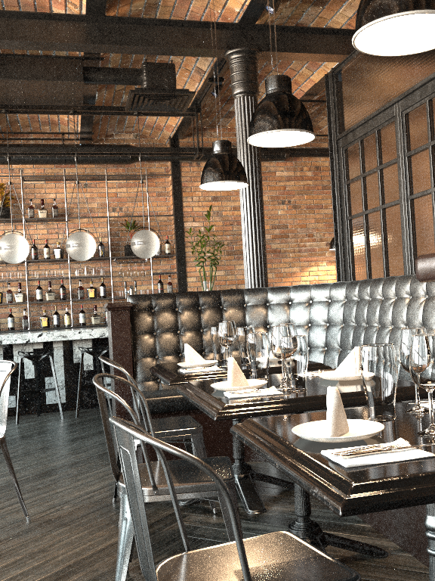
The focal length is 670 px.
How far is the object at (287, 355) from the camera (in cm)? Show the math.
Endpoints: (288, 323), (289, 386)
Actual size ≈ 27.6 cm
Size in pixels = √((289 - 288)² + (386 - 323)²) = 63 px
Distance from the camera = focal length · actual size / size in pixels = 670 · 27.6 / 63 = 293.5 cm
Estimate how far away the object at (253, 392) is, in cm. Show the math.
Endpoints: (223, 395), (281, 390)
Actual size ≈ 22.1 cm
Size in pixels = √((281 - 223)² + (395 - 390)²) = 58 px
Distance from the camera = focal length · actual size / size in pixels = 670 · 22.1 / 58 = 255.3 cm
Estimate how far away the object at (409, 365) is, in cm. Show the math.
Endpoints: (415, 328), (415, 415)
Actual size ≈ 25.6 cm
Size in pixels = 415 - 328 = 87 px
Distance from the camera = focal length · actual size / size in pixels = 670 · 25.6 / 87 = 197.1 cm
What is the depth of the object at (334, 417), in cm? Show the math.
Endpoints: (328, 386), (382, 430)
Actual size ≈ 17.5 cm
Size in pixels = √((382 - 328)² + (430 - 386)²) = 70 px
Distance from the camera = focal length · actual size / size in pixels = 670 · 17.5 / 70 = 167.5 cm
